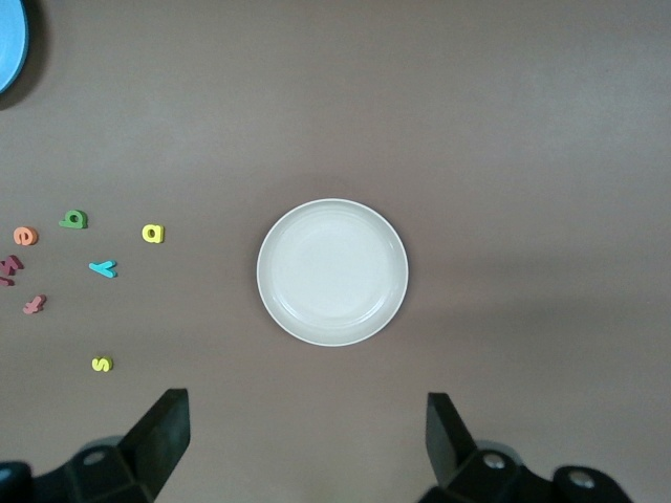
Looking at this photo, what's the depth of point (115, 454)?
Roughly 112 millimeters from the viewpoint.
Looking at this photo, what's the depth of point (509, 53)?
Roughly 506 millimeters from the viewpoint.
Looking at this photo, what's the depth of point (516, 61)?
Roughly 507 millimeters from the viewpoint.
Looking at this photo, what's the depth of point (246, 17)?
Roughly 503 millimeters from the viewpoint.
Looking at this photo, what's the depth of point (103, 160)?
Roughly 535 millimeters from the viewpoint.
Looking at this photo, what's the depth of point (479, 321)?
Roughly 568 millimeters from the viewpoint.
